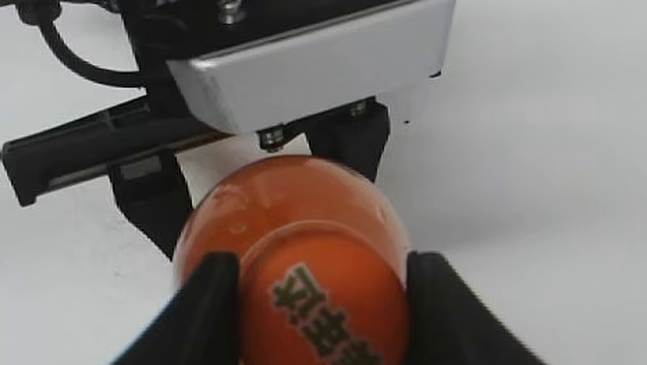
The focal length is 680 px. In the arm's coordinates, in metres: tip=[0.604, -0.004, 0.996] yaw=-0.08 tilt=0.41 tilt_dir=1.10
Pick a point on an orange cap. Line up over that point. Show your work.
Orange cap: pixel (326, 323)
Spot straight below the gripper: (325, 307)
Offset right in the image ≈ -0.001 m
Offset up in the image ≈ 0.001 m
Image right, in the arm's axes = (cos(yaw), sin(yaw)) = (cos(-0.08), sin(-0.08)) = (0.997, -0.080)
Image up, in the arm's axes = (-sin(yaw), cos(yaw)) = (0.080, 0.997)
Move = offset right × image right + offset up × image up = -0.001 × (0.997, -0.080) + 0.001 × (0.080, 0.997) = (-0.001, 0.001) m
Goal = tip + move = (0.604, -0.004) + (-0.001, 0.001) = (0.603, -0.003) m
Distance to move = √((-0.001)² + 0.001²) = 0.001 m
Lined up already (within 0.02 m)? 0.001 < 0.02, so yes
